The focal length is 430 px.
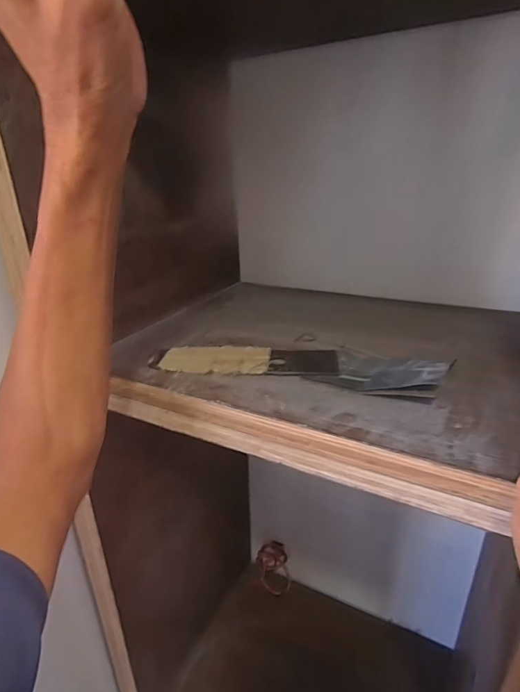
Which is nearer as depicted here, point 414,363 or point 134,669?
point 414,363

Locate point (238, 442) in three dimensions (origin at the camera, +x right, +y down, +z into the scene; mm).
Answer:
(-18, 77, 340)

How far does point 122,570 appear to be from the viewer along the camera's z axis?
51.7 cm

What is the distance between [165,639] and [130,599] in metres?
0.164

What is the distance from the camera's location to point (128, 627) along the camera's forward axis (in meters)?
0.563

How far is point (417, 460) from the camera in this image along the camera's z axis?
272mm

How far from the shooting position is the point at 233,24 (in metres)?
0.516

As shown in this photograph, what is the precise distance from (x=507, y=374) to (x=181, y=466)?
40.3 cm

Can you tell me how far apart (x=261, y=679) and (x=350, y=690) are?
0.473ft

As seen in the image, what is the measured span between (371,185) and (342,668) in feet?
2.471

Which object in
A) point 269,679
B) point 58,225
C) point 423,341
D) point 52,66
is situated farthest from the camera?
point 269,679

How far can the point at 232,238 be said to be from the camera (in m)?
0.603

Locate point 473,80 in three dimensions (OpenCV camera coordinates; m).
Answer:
(0.214, -0.266, 0.449)

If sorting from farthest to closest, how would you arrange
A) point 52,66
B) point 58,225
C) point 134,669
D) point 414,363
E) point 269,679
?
point 269,679 > point 134,669 > point 414,363 > point 58,225 > point 52,66

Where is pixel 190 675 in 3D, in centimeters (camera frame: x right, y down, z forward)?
(-11.4, 54.4, 68.4)

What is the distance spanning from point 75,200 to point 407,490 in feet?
0.872

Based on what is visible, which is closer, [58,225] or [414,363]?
[58,225]

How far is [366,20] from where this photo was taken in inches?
19.38

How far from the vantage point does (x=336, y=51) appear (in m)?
0.516

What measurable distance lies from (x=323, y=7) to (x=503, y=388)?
1.496 feet

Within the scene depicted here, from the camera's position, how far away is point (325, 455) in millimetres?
303

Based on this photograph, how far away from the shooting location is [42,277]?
0.244 m

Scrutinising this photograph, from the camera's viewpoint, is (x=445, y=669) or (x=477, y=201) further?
(x=445, y=669)
